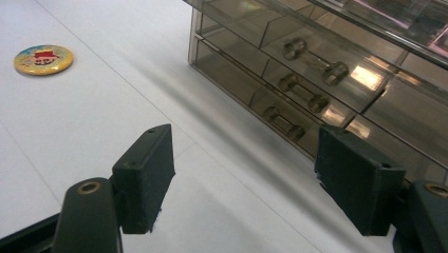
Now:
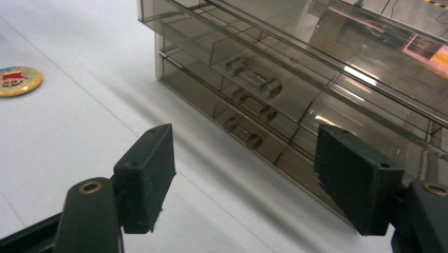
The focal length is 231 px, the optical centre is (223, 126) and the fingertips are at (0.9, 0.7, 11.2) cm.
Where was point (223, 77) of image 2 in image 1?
[268, 61]
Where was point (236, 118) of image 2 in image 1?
[276, 107]
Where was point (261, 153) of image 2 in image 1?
[301, 145]
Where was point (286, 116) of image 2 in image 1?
[347, 105]
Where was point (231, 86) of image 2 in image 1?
[277, 72]
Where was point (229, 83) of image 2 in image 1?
[274, 68]
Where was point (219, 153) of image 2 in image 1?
[256, 143]
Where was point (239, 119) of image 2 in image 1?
[280, 108]
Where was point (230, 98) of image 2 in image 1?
[273, 85]
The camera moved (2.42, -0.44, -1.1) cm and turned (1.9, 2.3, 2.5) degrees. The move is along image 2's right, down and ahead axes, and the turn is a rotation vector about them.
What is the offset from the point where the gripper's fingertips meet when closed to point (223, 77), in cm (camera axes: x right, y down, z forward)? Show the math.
In image 1: (268, 61)
Lens distortion: small
Without the rotation = (268, 61) rotated by (-1.9, -2.3, -2.5) degrees = (255, 68)
Parallax in x = 255 - 223 = 32 px
Pixels from centre = 255 - 223 = 32 px
Depth = (focal length * move right - pixels from centre * move ahead) / parallax = (231 * 2.42 - 32 * (-1.1)) / 32 = (559.02 - (-35.2)) / 32 = 594.22 / 32 = 18.6 cm
Right of the camera = (x - centre x) * depth / focal length = (223 - 223) * 18.6 / 231 = 0.0 cm
Down from the camera = (y - centre y) * depth / focal length = (77 - 126) * 18.6 / 231 = -3.9 cm
From the fingertips = (right, down, depth) - fingertips = (0.0, -3.9, 18.6) - (0.9, 0.7, 11.2) = (-0.9, -4.6, 7.4) cm
Is that point where the fingertips would close? no
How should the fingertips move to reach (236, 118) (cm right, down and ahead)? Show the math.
In image 1: (276, 107)
Lens distortion: small
Without the rotation = (276, 107) rotated by (-1.9, -2.3, -2.5) degrees = (266, 113)
Parallax in x = 266 - 236 = 30 px
Pixels from centre = 266 - 223 = 43 px
Depth = (focal length * move right - pixels from centre * move ahead) / parallax = (231 * 2.42 - 43 * (-1.1)) / 30 = (559.02 - (-47.3)) / 30 = 606.32 / 30 = 20.2 cm
Right of the camera = (x - centre x) * depth / focal length = (236 - 223) * 20.2 / 231 = 1.1 cm
Down from the camera = (y - centre y) * depth / focal length = (118 - 126) * 20.2 / 231 = -0.7 cm
From the fingertips = (right, down, depth) - fingertips = (1.1, -0.7, 20.2) - (0.9, 0.7, 11.2) = (0.2, -1.4, 9.0) cm
Is that point where the fingertips would close? no
